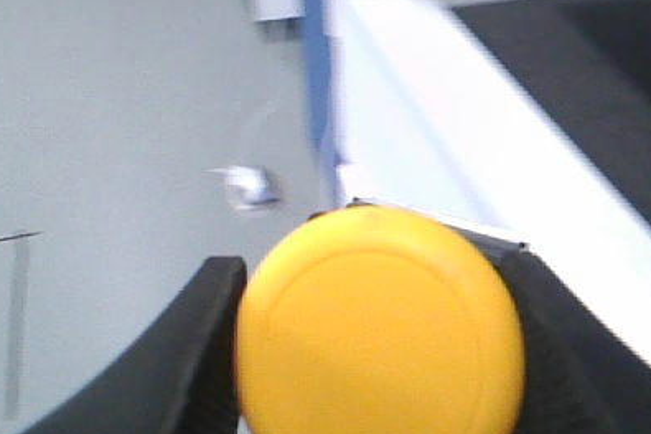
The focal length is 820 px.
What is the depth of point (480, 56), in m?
0.61
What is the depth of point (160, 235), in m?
1.69
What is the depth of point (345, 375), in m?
0.10
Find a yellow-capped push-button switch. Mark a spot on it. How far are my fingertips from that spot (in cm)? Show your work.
Where the fingertips would meet: at (372, 315), depth ≈ 12.0 cm
Yellow-capped push-button switch: at (381, 337), depth ≈ 9.9 cm
Forward = object depth - fingertip depth = 9.9 - 12.0 = -2.1 cm
Right of the fingertips ≈ 0.1 cm
Down from the fingertips ≈ -0.3 cm
Straight-line distance = √(forward² + right² + down²) = √((-2.1)² + 0.1² + (-0.3)²) = 2.1 cm
